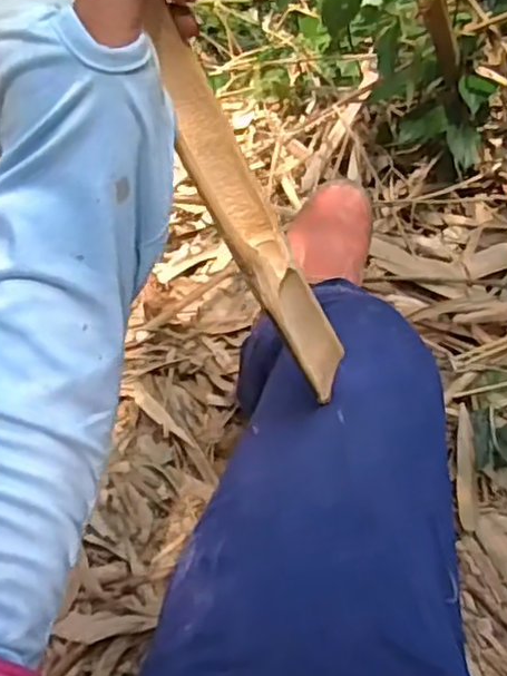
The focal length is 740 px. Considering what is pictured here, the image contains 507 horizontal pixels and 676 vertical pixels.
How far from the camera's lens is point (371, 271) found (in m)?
1.036

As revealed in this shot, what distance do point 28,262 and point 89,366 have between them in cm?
5.1

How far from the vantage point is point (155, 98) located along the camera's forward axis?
0.947ft

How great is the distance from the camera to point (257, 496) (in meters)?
0.487

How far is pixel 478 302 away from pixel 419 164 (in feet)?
0.967

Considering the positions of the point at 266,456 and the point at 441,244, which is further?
the point at 441,244

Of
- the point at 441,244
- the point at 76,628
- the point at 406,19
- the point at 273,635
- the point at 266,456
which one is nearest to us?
the point at 273,635

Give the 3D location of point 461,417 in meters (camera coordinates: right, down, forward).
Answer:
(0.253, 0.093, 0.908)

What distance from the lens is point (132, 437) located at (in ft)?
3.096

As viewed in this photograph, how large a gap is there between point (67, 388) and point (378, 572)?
249 millimetres

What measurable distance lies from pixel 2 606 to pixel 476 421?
0.689 meters

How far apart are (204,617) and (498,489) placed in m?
0.519

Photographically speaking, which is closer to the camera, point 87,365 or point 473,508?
point 87,365

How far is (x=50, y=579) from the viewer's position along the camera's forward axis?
0.333 meters

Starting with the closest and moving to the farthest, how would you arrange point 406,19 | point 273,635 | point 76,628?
point 273,635, point 76,628, point 406,19

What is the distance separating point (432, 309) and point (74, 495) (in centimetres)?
74.6

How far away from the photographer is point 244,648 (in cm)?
45.0

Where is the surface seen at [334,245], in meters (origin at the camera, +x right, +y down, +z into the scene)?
(0.108, -0.122, 0.965)

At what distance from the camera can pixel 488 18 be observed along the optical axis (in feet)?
3.100

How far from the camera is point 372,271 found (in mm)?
1036

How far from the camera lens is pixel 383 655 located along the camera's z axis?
1.517ft

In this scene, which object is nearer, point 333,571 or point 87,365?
point 87,365

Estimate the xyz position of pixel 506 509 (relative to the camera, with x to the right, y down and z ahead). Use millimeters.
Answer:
(291, 193, 873)
